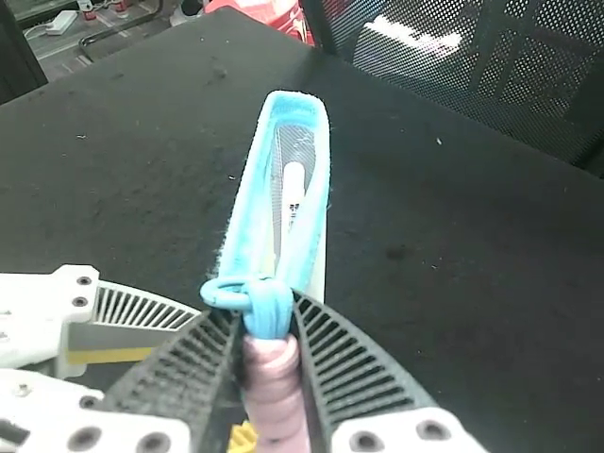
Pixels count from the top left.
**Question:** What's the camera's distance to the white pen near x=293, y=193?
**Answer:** 0.159 m

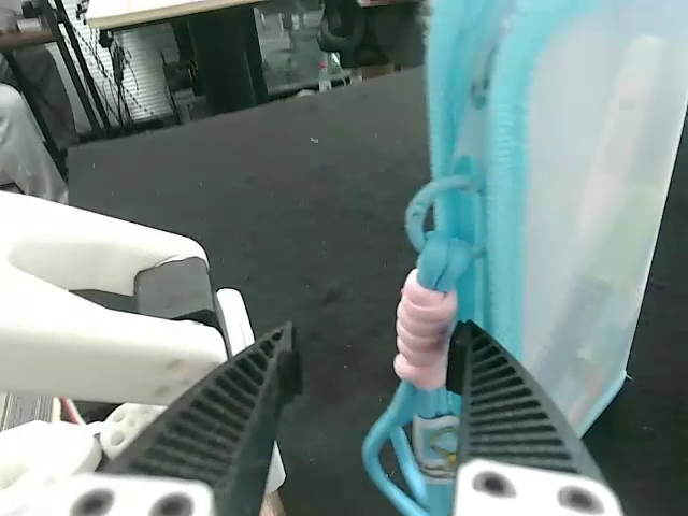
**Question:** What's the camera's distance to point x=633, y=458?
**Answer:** 0.219 m

